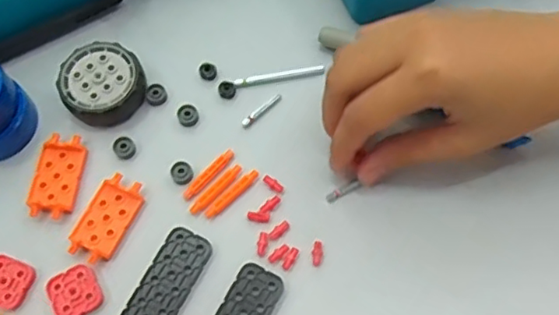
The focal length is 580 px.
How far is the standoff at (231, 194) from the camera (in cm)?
32.8
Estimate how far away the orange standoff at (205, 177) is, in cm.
33.2
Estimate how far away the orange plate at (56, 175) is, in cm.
33.3
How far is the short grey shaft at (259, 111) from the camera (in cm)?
34.9
